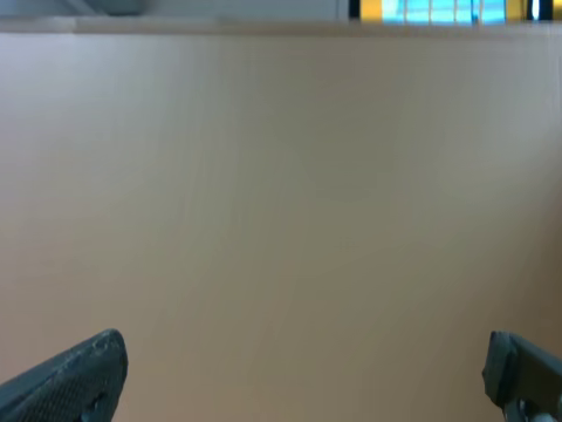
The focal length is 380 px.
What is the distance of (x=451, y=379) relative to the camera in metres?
0.584

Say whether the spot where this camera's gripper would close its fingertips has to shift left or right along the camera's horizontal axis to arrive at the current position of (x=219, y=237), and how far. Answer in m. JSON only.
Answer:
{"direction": "left", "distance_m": 0.112}

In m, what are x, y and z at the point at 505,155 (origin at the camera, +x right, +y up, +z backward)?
(0.365, 0.091, -0.587)

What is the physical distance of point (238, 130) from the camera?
0.672 metres

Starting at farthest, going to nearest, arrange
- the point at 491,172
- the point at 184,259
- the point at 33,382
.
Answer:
the point at 184,259
the point at 491,172
the point at 33,382

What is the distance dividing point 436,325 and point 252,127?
452mm

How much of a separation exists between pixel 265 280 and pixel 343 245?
145 mm

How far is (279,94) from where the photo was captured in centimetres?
66.3

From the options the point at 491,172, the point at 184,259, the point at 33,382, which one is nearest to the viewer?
the point at 33,382

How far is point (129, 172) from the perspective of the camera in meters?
0.703

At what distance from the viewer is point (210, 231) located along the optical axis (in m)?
0.670

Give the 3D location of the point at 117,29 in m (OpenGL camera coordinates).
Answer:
(-0.302, 0.336, -0.727)

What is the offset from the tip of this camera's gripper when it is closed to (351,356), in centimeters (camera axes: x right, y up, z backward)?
(10.9, -20.4, -51.9)

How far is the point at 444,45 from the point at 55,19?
2.355 ft

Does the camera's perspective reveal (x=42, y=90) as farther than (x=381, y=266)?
Yes

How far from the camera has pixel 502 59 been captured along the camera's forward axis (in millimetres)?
595

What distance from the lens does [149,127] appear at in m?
0.702

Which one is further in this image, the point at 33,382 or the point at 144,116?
the point at 144,116

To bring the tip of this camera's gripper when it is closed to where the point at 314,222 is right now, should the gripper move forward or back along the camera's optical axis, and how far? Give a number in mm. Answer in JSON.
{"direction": "forward", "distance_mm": 544}

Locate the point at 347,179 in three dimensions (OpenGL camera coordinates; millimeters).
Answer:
(112, 52, -633)

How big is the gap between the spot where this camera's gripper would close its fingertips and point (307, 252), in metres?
0.545

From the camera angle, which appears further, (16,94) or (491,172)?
(16,94)

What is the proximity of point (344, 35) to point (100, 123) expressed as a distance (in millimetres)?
468

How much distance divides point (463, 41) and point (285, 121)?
0.328m

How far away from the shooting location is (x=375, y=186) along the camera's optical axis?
623 millimetres

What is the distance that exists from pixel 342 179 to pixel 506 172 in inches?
10.48

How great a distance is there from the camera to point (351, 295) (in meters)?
0.620
